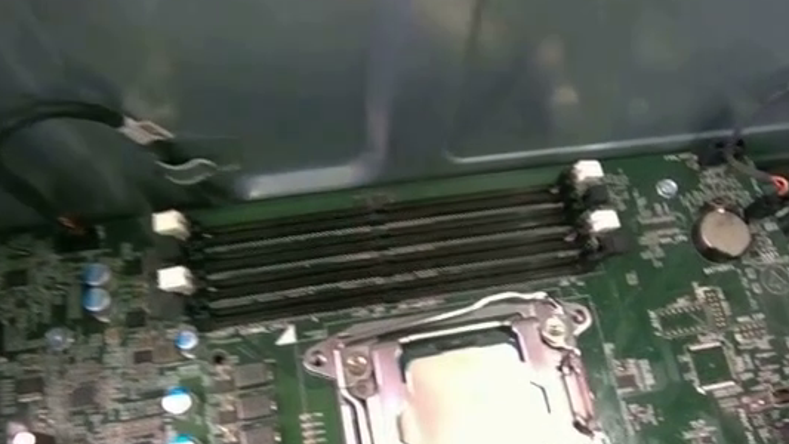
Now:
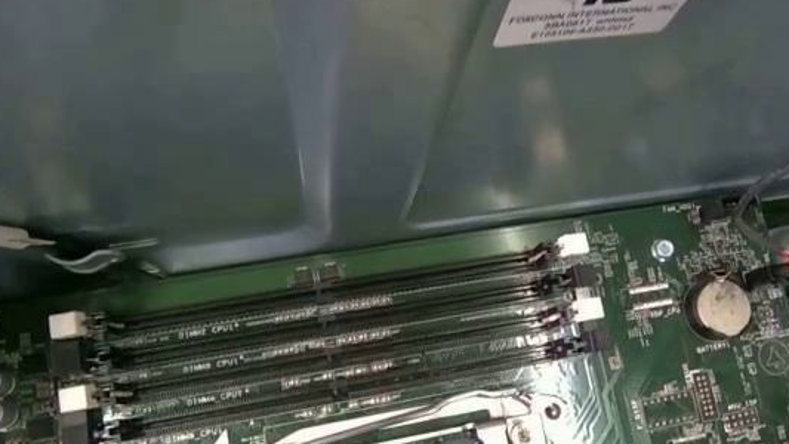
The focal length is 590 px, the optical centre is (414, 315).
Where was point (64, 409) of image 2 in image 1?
[164, 286]
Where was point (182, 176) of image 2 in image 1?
[280, 71]
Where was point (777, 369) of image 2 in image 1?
[780, 289]
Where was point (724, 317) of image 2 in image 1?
[725, 239]
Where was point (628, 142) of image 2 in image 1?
[627, 62]
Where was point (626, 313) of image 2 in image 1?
[639, 238]
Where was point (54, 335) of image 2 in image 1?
[159, 229]
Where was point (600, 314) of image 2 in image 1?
[615, 228]
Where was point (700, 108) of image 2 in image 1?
[682, 22]
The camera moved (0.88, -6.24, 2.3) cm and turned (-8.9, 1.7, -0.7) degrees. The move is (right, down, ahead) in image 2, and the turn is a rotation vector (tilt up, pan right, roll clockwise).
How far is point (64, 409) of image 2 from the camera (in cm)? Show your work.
Match in image 1: (164, 286)
Lens distortion: small
Without the rotation = (164, 286) rotated by (8.9, -1.7, 0.7) degrees = (139, 188)
Shift in y = 188 - 409 = -221 px
Pixels from centre = 188 - 315 = -127 px
Depth = (focal length · move down - pixels from centre · move ahead) / shift = (590 · (-6.24) - (-127) · 2.3) / (-221) = (-3681.6 - (-292.1)) / (-221) = -3389.5 / (-221) = 15.3 cm
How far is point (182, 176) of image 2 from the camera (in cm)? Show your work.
Match in image 1: (280, 71)
Lens distortion: small
Without the rotation = (280, 71) rotated by (8.9, -1.7, 0.7) degrees = (253, -49)
Shift in y = -49 - 176 = -225 px
Pixels from centre = -49 - 315 = -364 px
Depth = (focal length · move down - pixels from centre · move ahead) / shift = (590 · (-6.24) - (-364) · 2.3) / (-225) = (-3681.6 - (-837.2)) / (-225) = -2844.4 / (-225) = 12.6 cm
